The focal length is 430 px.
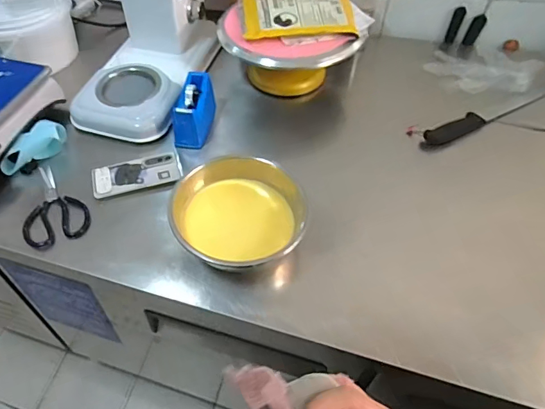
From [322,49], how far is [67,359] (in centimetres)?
116.4

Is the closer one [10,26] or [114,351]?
[10,26]

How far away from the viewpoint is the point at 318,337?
25.17 inches

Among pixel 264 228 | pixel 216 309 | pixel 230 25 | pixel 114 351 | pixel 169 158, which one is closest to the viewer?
pixel 216 309

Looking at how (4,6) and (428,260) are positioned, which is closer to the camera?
(428,260)

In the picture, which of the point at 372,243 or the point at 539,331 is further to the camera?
the point at 372,243

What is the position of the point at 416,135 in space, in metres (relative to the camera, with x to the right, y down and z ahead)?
(0.265, -0.132, 0.881)

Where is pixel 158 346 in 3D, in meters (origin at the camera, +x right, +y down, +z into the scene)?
(-0.359, 0.440, 1.316)

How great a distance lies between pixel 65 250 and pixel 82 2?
0.815 m

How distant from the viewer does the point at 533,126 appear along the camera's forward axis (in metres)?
0.935

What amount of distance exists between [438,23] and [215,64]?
527 millimetres

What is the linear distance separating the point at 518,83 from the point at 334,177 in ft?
1.335

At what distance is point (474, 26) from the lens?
1060 millimetres

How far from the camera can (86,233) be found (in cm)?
71.3

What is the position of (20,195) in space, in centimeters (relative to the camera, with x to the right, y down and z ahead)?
(-48.7, -1.7, 76.8)

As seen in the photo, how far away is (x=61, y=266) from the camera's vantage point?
66.8cm

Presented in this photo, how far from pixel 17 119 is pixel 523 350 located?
2.914ft

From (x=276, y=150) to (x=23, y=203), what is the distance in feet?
1.776

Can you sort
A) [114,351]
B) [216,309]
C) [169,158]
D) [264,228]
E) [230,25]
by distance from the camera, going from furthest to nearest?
[114,351] > [230,25] > [169,158] > [264,228] > [216,309]

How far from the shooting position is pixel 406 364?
0.618m

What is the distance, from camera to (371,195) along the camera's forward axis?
0.806m

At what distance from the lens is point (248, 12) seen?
0.890 meters

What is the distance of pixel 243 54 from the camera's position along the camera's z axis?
867 millimetres
